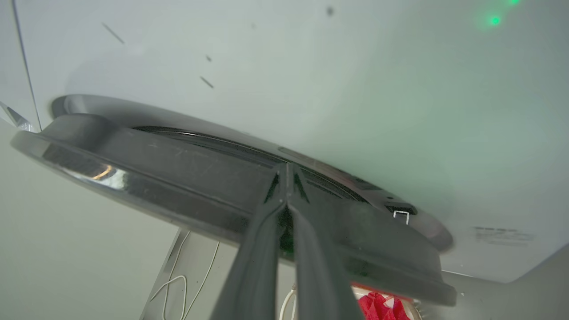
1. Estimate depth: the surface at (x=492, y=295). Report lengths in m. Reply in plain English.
Measured from the camera, the surface at (x=492, y=295) is 0.445 m away.
